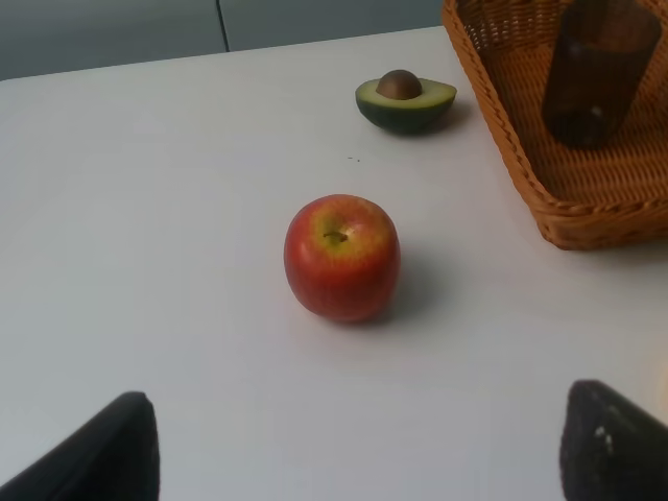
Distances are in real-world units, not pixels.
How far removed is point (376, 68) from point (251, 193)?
0.199 meters

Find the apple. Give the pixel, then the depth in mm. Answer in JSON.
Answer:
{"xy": [342, 257], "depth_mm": 390}

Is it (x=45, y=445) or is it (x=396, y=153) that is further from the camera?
(x=396, y=153)

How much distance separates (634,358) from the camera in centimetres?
41.2

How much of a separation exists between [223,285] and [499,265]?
20.1cm

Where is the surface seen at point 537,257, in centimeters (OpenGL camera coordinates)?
(14.4, -0.2, -46.6)

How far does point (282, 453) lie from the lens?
37.9cm

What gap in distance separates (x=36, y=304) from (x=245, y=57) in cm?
31.9

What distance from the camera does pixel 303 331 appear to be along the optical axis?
0.432 metres

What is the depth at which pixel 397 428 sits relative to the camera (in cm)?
38.7

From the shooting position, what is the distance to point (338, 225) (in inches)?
15.77

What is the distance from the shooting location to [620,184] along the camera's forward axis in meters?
0.491

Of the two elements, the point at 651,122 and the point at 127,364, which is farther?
the point at 651,122

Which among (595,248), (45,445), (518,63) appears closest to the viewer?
(45,445)

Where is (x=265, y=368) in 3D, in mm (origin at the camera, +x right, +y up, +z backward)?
(-49, -75, -414)

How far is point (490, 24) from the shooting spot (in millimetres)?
590

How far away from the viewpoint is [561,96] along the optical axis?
0.489m

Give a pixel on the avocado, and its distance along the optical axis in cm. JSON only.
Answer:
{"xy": [406, 101], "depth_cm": 52.7}

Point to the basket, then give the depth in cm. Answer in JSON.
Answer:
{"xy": [522, 156], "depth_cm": 43.7}

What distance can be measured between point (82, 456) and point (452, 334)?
1.156 ft
